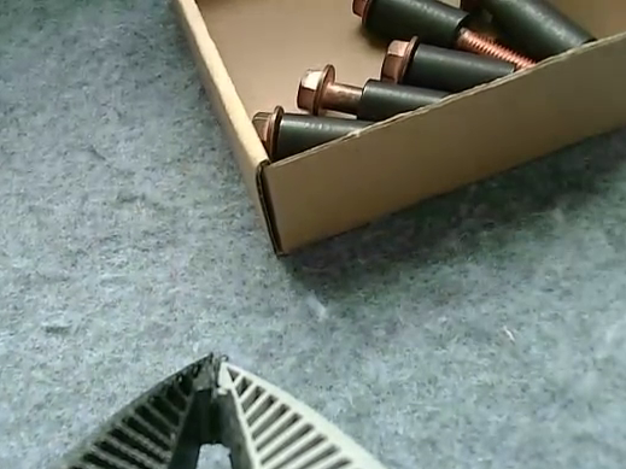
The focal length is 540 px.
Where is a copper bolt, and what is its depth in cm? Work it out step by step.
Pixel: (320, 95)
Endpoints: (298, 89), (361, 89)
Apparent size = 361 - 298 = 63 px
Physical size: about 2.2 cm
Distance from the camera = focal length * physical size / apparent size = 540 * 2.2 / 63 = 18.9 cm
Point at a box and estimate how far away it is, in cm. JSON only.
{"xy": [255, 47], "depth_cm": 23.0}
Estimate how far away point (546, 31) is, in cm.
18.8
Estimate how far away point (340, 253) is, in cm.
18.6
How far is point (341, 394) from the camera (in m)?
0.17
